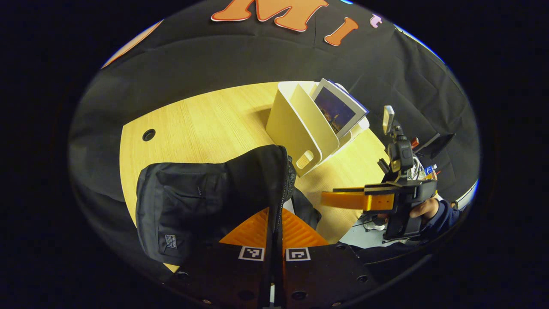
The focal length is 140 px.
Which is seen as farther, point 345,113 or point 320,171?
point 320,171

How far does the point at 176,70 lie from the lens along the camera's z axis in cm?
28.1

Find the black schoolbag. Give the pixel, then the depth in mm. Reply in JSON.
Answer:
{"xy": [206, 198], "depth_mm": 258}

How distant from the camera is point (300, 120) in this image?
292 millimetres

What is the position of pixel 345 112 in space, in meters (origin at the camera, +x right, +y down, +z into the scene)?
(0.196, -0.135, 0.310)

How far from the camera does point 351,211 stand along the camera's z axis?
1.242ft

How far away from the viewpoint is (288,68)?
0.551 m

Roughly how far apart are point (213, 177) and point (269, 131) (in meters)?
0.247

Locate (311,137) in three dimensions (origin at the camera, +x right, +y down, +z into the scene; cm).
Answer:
(8.5, -4.8, 28.9)

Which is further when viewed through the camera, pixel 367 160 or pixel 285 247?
pixel 367 160

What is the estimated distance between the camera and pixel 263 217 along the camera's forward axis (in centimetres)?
11.6

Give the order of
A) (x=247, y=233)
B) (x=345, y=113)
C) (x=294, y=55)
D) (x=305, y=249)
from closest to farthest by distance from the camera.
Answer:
(x=305, y=249) → (x=247, y=233) → (x=345, y=113) → (x=294, y=55)

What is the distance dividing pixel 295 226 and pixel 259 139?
1.173 ft

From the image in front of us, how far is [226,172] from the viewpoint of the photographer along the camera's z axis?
0.280m

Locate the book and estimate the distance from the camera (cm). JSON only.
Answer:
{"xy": [339, 109], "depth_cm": 32.2}

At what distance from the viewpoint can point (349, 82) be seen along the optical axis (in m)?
0.828

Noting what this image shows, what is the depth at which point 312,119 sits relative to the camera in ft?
1.198

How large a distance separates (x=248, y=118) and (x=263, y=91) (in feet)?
0.710

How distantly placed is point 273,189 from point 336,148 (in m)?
0.265
